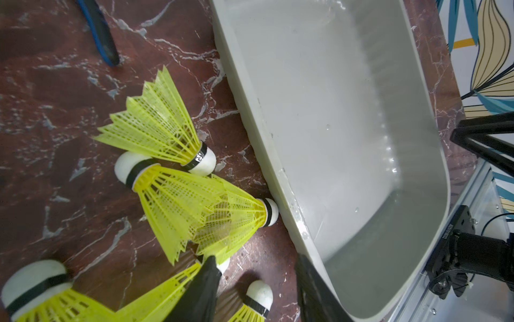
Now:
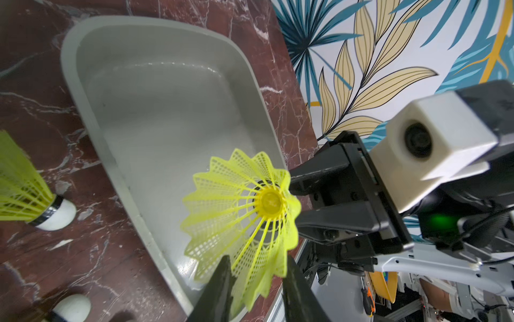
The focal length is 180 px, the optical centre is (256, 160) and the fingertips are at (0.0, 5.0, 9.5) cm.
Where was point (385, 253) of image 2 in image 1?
out of view
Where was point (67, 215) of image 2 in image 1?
[210, 163]
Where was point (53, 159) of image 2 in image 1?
[194, 108]
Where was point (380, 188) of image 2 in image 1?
out of view
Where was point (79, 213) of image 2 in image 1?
[216, 164]
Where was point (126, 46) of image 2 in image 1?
out of view
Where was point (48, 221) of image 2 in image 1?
[198, 166]
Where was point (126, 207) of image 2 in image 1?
[268, 158]
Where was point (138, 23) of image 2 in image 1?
out of view
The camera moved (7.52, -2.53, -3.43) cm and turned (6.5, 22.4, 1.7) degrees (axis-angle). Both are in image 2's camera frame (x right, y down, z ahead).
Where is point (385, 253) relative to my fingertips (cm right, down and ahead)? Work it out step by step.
Match in image 1: out of view, so can't triangulate
Estimated depth ≈ 14.0 cm
Right of the camera ≈ 10.1 cm
Down from the camera ≈ 6.8 cm
Offset = (right, down, depth) - fingertips = (10.1, 6.8, 14.0) - (0.0, 5.0, 9.5) = (10.1, 1.8, 4.5) cm
Between the fingers? no
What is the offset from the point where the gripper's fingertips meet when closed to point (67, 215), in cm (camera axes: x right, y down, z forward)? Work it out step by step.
Match in image 1: (210, 163)
Lens distortion: small
With the camera's turn undone = (210, 163) rotated by (-6.5, -22.4, -1.7) degrees = (121, 190)
Parallax in x = 121 - 67 = 54 px
Pixels from centre = 121 - 256 = -135 px
Depth = (focal length * move right - pixels from centre * move ahead) / parallax = (180 * 7.52 - (-135) * (-3.43)) / 54 = (1353.6 - 463.05) / 54 = 890.55 / 54 = 16.5 cm
Right of the camera ≈ -17.3 cm
Down from the camera ≈ 4.7 cm
Offset = (right, down, depth) - fingertips = (-17.3, 4.7, 16.5) - (0.0, 5.0, 9.5) = (-17.3, -0.3, 7.0) cm
Between the fingers? no
